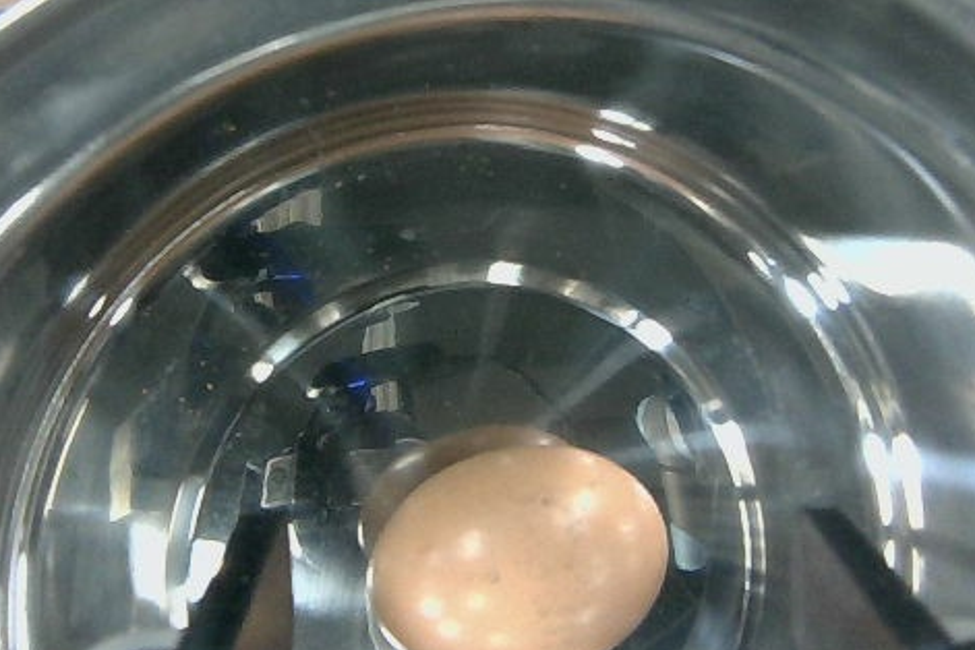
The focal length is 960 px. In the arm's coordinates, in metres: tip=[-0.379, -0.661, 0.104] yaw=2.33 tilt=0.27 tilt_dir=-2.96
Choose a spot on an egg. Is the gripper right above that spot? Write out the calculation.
Egg: pixel (520, 564)
Spot straight below the gripper: (509, 514)
Gap right in the image ≈ 0.002 m
Gap up in the image ≈ -0.008 m
Image right, in the arm's axes = (cos(yaw), sin(yaw)) = (cos(2.33), sin(2.33)) = (-0.688, 0.725)
Image up, in the arm's axes = (-sin(yaw), cos(yaw)) = (-0.725, -0.688)
Move = gap right × image right + gap up × image up = 0.002 × (-0.688, 0.725) + (-0.008) × (-0.725, -0.688) = (0.004, 0.007) m
New position = tip + move = (-0.379, -0.661) + (0.004, 0.007) = (-0.375, -0.654) m
Length of the move = √(0.004² + 0.007²) = 0.008 m
Lined up (within 0.02 m)? 0.008 < 0.02, so yes
